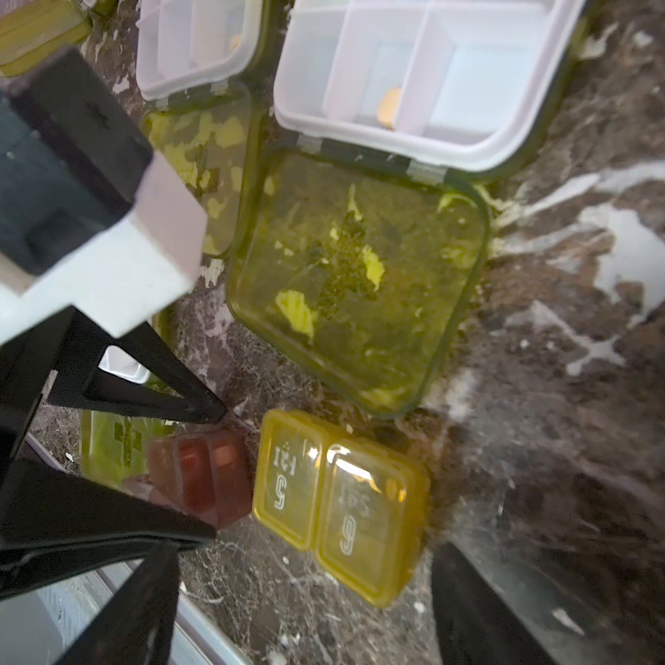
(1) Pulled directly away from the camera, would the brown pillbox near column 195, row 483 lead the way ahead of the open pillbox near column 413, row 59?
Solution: yes
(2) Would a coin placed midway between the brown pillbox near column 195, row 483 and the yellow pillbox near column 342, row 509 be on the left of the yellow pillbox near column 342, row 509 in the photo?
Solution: yes
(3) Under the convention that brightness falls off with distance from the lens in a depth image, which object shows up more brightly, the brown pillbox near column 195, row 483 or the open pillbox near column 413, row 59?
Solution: the open pillbox
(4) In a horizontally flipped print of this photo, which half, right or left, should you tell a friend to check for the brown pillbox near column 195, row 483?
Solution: right
